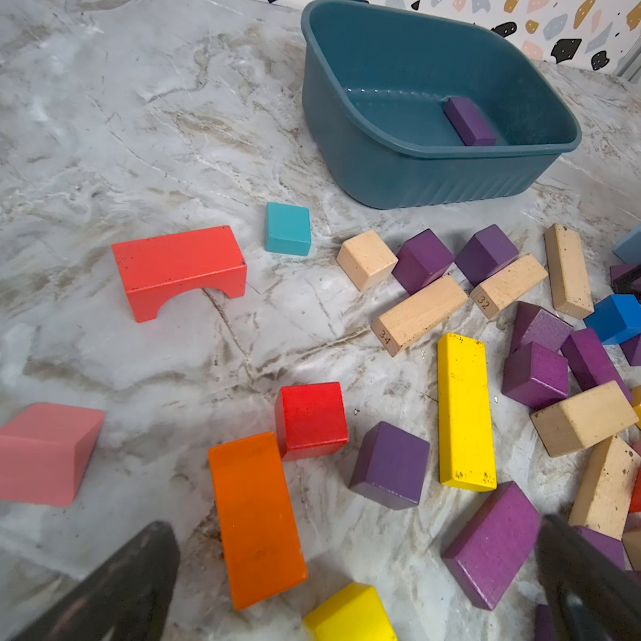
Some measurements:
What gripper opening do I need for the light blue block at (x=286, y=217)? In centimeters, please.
2.8

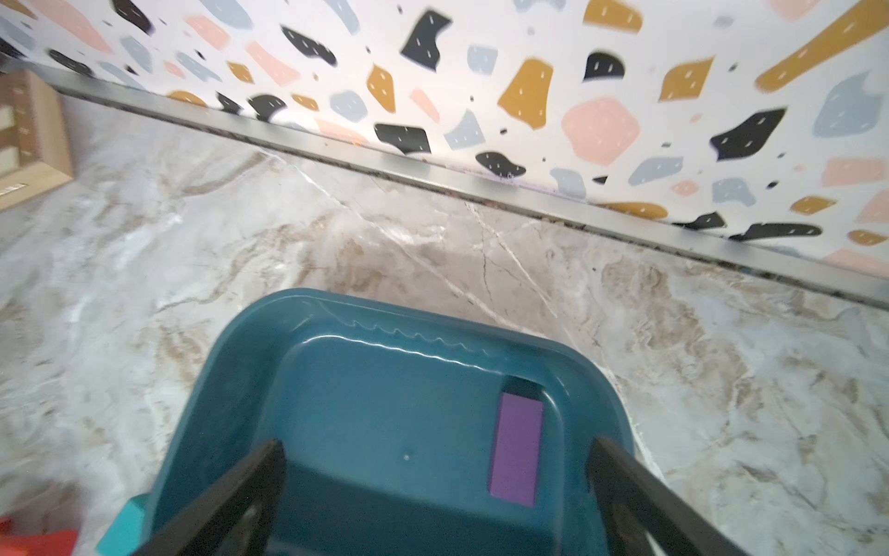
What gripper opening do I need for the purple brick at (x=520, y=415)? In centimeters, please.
3.0

